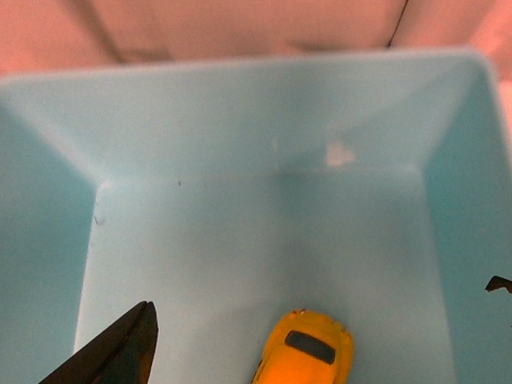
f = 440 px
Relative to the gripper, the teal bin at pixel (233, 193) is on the left.
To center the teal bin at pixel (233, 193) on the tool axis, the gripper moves 0.044 m to the left and 0.062 m down.
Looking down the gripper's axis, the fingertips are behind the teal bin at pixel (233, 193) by 0.176 m.
